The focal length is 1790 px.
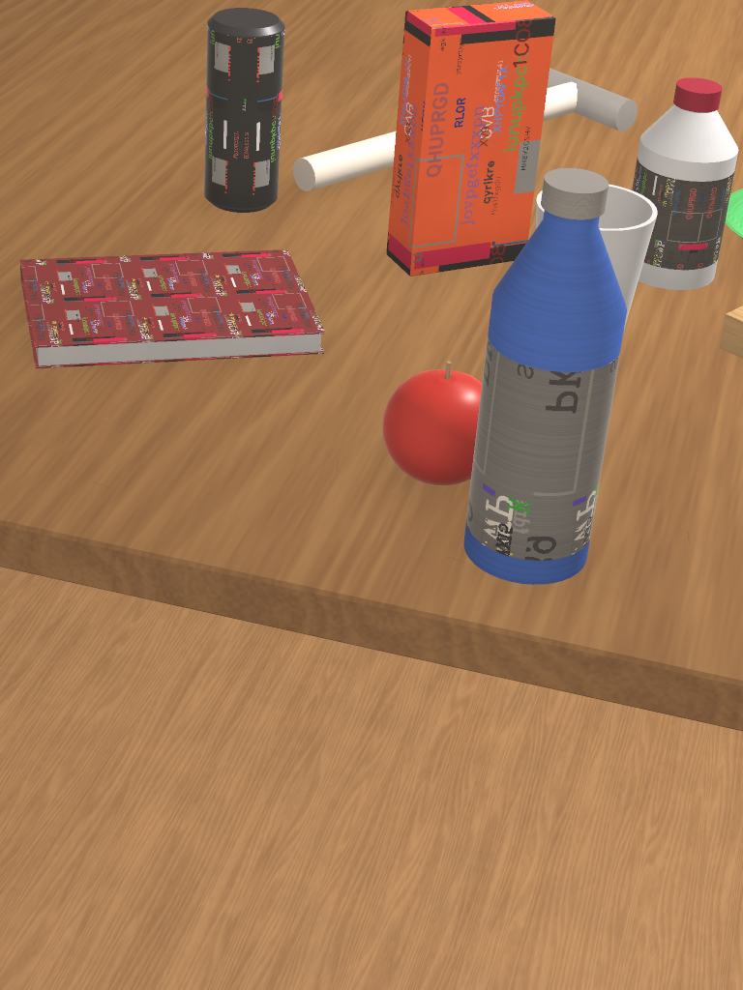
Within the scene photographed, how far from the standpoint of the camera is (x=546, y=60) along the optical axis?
1166mm

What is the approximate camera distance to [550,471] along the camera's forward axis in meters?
0.876

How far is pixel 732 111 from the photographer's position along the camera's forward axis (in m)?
1.526

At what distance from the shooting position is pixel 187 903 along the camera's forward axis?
5.373 ft

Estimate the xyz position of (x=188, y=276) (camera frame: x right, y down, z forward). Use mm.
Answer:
(-118, -141, 1153)

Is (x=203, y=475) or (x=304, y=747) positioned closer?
(x=203, y=475)

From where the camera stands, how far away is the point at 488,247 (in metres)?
1.224

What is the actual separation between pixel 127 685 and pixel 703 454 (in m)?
0.997

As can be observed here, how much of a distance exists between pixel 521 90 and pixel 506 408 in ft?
1.238

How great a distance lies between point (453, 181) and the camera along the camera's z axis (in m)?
1.183

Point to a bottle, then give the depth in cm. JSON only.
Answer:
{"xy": [547, 392], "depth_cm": 85.3}

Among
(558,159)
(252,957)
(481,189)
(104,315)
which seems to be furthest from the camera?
(252,957)

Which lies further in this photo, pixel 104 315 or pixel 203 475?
pixel 104 315

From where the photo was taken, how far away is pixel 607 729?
6.197ft

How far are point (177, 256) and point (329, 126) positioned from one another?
307 millimetres

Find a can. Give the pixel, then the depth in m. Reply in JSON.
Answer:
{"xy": [243, 108], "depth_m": 1.233}

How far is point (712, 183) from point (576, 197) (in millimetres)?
392

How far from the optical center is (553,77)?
4.906 ft

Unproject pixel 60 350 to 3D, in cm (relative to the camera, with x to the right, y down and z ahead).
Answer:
(-18.5, -8.6, 106.6)
